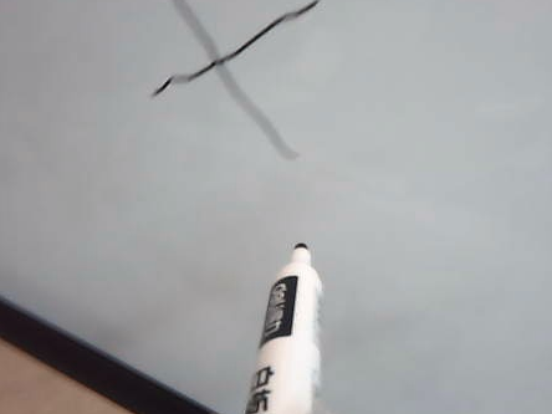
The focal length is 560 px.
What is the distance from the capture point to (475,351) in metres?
0.347

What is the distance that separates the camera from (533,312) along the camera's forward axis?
33.0 centimetres

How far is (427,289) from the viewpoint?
0.354 meters

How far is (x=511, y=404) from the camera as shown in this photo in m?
0.344

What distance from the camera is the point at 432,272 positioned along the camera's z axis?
0.352 m

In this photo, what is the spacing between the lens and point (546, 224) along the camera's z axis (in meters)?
0.326

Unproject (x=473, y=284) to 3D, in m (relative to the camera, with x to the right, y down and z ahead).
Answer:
(0.123, 0.048, 0.343)

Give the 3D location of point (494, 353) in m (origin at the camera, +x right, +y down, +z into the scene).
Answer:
(0.136, 0.092, 0.342)

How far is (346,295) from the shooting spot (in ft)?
1.228

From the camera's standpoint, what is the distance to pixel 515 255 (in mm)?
333

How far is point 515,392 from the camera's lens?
341mm

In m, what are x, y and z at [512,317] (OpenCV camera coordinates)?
(0.145, 0.068, 0.335)
